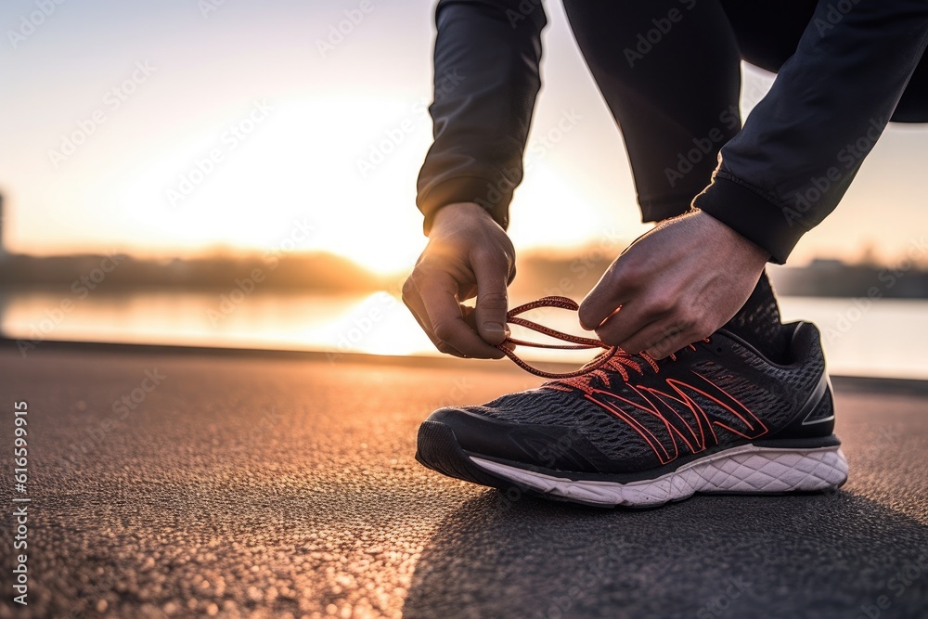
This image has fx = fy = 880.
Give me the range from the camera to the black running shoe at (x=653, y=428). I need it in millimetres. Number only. 613
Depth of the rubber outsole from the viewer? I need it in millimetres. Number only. 595
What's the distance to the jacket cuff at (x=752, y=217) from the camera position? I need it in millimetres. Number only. 546
